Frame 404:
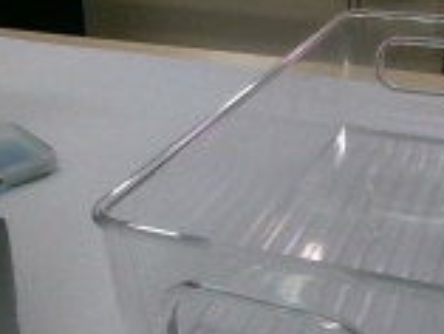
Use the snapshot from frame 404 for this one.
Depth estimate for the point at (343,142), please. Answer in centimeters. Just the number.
36.6
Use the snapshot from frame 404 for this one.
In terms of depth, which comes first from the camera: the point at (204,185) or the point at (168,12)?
point at (204,185)
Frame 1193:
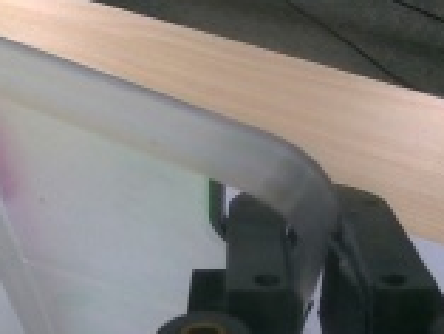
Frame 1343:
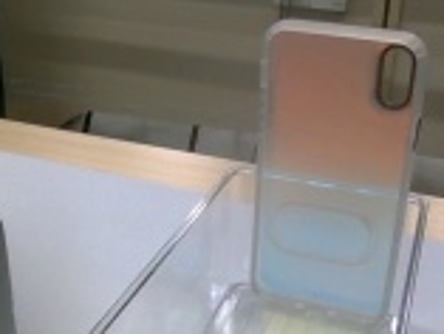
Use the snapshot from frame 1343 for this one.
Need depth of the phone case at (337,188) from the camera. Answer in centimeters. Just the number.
29.7
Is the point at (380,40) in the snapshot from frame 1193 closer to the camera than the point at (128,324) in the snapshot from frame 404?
no
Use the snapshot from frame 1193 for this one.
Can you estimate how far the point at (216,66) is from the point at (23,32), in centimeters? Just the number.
10.8
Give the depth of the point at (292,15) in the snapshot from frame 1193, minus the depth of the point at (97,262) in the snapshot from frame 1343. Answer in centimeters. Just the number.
102.7
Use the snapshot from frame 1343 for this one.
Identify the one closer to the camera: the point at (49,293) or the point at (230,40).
point at (49,293)
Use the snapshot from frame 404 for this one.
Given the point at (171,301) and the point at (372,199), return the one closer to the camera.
point at (171,301)
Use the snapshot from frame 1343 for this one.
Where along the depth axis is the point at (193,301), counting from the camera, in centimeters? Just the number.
28.2
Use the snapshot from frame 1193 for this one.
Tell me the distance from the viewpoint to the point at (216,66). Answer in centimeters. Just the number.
33.3
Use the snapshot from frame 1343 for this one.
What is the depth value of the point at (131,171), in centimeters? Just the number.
52.8
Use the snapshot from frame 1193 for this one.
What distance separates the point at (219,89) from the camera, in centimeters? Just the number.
32.2
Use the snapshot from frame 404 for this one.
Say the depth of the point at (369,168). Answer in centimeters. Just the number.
33.6
